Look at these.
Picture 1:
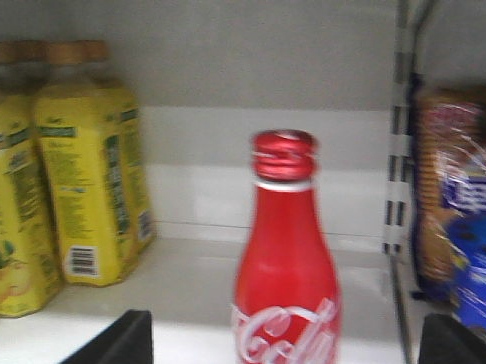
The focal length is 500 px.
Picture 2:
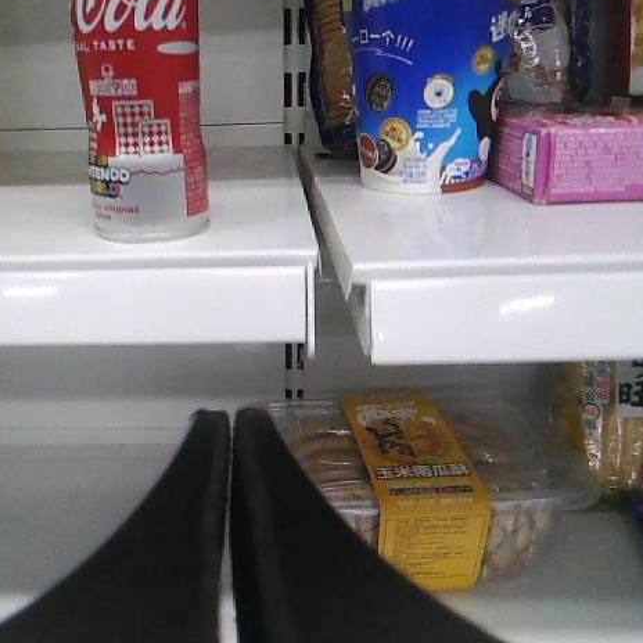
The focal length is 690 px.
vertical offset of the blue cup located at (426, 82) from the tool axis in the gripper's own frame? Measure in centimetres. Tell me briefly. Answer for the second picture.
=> Looks like 4.2cm up.
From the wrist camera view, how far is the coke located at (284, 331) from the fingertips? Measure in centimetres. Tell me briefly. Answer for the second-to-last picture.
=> 10.2cm from the fingertips.
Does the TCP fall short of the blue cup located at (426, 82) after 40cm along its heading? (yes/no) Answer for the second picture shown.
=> no
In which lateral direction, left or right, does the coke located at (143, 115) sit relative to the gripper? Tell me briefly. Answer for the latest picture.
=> The coke located at (143, 115)? left.
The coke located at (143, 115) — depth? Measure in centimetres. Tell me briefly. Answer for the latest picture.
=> Around 27.7cm.
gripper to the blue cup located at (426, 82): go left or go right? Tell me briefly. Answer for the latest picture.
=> Right, no doubt.
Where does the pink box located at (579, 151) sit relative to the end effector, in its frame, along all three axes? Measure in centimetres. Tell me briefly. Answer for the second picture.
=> Approximately 15.8cm to the right, 1.5cm up and 20.9cm forward.
